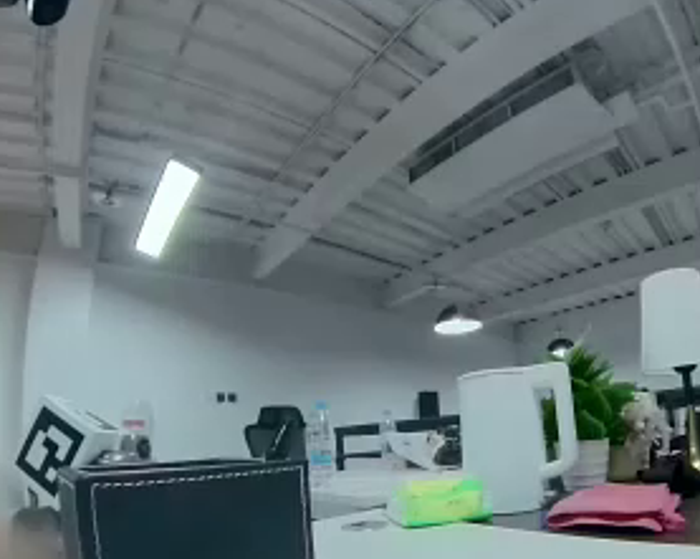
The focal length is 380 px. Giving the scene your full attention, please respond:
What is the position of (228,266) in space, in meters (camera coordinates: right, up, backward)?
(-1.284, 0.163, -4.174)

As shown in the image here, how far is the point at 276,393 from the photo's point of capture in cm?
396.2

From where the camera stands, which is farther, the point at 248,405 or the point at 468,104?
the point at 248,405

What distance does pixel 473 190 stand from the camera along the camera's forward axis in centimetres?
299.4

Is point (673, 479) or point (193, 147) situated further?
point (193, 147)

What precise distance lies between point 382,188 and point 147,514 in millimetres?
3521

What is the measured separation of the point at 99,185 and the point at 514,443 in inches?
145.70

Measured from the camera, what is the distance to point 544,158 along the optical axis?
8.375 feet

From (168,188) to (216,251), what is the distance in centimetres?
182.2

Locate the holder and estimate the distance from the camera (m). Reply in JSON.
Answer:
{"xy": [193, 547], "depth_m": 0.107}

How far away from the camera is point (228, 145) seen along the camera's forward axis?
2.994 meters

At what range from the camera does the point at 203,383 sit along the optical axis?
3661 millimetres

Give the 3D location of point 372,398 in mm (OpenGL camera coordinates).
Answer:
(253, -1406, -4435)

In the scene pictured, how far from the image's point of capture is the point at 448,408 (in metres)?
4.674

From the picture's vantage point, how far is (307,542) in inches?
5.40

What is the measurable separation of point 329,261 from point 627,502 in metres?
4.280

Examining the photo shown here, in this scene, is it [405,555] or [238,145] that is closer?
[405,555]

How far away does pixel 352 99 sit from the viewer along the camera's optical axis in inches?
105.63
